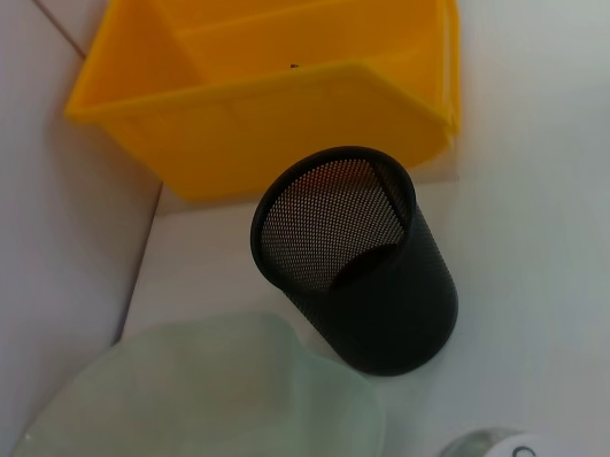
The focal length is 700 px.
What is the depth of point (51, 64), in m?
0.433
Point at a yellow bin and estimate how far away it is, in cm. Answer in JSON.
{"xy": [276, 101], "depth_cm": 39.2}
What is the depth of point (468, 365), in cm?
37.4
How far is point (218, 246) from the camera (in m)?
0.475
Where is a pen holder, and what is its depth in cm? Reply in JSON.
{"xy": [355, 263], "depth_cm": 41.9}
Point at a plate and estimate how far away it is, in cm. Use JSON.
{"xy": [197, 393], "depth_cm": 39.0}
